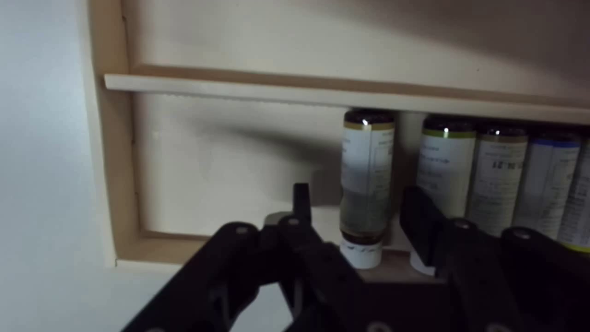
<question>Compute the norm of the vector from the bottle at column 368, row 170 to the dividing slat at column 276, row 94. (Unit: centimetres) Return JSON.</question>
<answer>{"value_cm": 5.7}</answer>
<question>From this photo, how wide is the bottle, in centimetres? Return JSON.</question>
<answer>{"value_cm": 2.4}</answer>
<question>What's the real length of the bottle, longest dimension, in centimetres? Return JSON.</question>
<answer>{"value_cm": 8.2}</answer>
